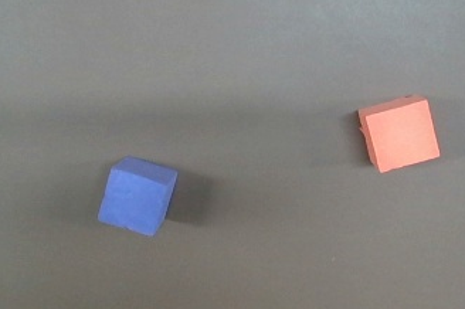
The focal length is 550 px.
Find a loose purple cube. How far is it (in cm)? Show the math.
Position in the image: (138, 196)
Endpoints: (127, 228), (148, 161)
Size in pixels = sqrt((148 - 127)^2 + (228 - 161)^2) = 70 px
Actual size: about 7.6 cm
Distance from the camera = focal length * actual size / size in pixels = 550 * 7.6 / 70 = 59.7 cm
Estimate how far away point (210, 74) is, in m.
0.590
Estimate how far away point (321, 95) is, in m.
0.589
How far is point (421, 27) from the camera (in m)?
0.573
